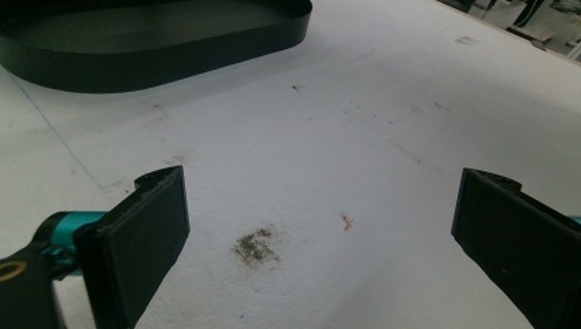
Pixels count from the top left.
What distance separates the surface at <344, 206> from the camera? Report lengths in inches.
7.2
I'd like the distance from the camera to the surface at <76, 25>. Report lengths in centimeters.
25.8
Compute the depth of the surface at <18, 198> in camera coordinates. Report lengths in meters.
0.144
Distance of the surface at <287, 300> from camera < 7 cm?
no
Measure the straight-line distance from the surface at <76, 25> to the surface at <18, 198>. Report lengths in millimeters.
187
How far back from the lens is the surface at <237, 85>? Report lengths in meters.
0.248
